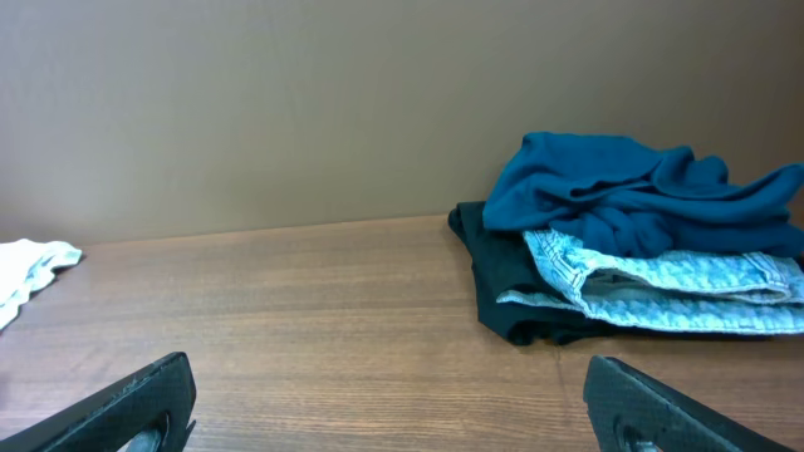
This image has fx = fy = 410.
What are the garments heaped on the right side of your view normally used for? They are normally worn on the body as clothing.
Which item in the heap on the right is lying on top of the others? The deep-blue cloth is on top of the light-blue and black ones.
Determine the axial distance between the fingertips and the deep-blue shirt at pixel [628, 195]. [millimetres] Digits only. 284
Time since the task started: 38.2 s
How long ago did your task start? 38.2 s ago
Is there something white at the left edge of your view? Yes, there is.
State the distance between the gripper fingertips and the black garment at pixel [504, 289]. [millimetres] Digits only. 300
